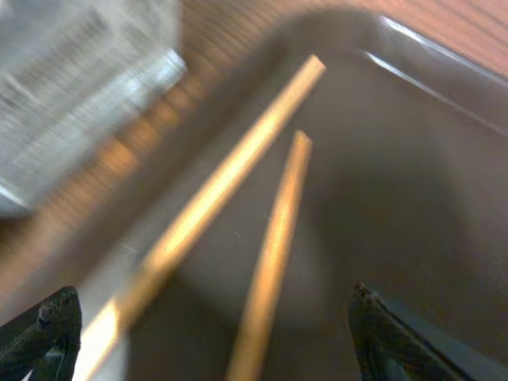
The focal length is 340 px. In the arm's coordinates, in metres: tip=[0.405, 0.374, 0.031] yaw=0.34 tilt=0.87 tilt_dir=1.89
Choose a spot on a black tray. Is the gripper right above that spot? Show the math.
Black tray: at (427, 213)
Spot straight below the gripper: (211, 323)
Gap right in the picture ≈ 0.091 m
Gap up in the picture ≈ 0.044 m
Picture right, in the arm's axes = (cos(yaw), sin(yaw)) = (cos(0.34), sin(0.34)) = (0.943, 0.333)
Picture up, in the arm's axes = (-sin(yaw), cos(yaw)) = (-0.333, 0.943)
Move = gap right × picture right + gap up × picture up = 0.091 × (0.943, 0.333) + 0.044 × (-0.333, 0.943) = (0.071, 0.072) m
Goal = tip + move = (0.405, 0.374) + (0.071, 0.072) = (0.476, 0.446) m
Length of the move = √(0.071² + 0.072²) = 0.101 m
Lined up (within 0.02 m)? 0.101 ≥ 0.02, so no
